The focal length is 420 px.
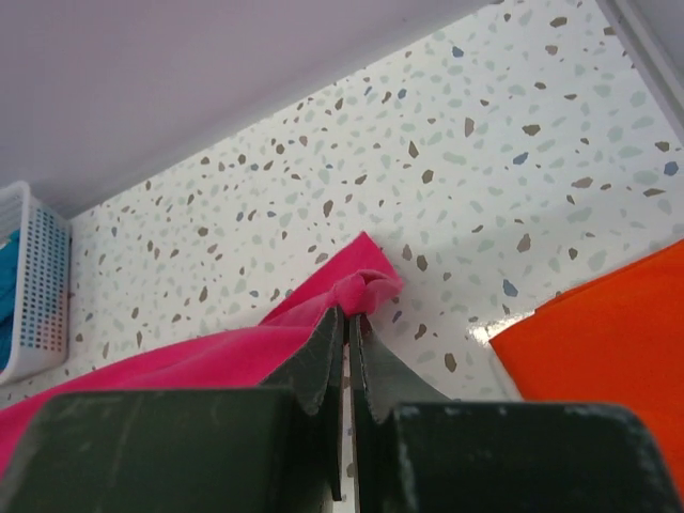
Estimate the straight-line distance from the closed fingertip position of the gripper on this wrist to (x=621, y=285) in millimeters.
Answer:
338

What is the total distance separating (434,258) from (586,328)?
0.586 feet

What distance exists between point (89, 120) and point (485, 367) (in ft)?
2.180

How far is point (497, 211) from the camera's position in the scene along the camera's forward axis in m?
0.483

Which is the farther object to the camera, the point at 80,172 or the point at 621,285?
the point at 80,172

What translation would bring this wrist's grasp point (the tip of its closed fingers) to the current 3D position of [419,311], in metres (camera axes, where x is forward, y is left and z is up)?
(0.339, -0.081, -0.038)

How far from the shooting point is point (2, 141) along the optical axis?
639 mm

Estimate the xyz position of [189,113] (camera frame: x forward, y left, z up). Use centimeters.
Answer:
(67.2, 25.9, 24.0)

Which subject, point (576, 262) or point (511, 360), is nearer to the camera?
point (511, 360)

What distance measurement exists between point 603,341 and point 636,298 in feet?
0.159

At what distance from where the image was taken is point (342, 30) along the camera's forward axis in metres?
0.592

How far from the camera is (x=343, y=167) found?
583 millimetres

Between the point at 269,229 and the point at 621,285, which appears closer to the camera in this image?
the point at 621,285

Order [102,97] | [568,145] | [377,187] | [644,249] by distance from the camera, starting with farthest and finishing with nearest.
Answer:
[102,97]
[377,187]
[568,145]
[644,249]

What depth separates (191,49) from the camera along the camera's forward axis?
0.567 m

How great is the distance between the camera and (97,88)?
590mm

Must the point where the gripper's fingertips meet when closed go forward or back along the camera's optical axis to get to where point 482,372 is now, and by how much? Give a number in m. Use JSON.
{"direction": "forward", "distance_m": 0.295}

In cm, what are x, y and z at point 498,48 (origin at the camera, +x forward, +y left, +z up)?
(53.6, -19.0, 27.6)

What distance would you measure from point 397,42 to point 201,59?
0.918 ft

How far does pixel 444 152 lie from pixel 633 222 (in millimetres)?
223

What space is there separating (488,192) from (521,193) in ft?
0.116

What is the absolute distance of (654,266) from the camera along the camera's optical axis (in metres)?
0.372

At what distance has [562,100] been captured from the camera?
48.5 centimetres

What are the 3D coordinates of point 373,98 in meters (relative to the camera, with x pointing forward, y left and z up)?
(0.593, -0.032, 0.232)

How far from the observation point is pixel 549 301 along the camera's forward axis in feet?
1.382

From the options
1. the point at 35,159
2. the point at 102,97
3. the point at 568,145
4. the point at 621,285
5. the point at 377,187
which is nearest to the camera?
the point at 621,285

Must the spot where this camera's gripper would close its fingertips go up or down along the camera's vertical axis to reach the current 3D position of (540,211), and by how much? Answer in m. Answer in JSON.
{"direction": "up", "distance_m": 0.076}
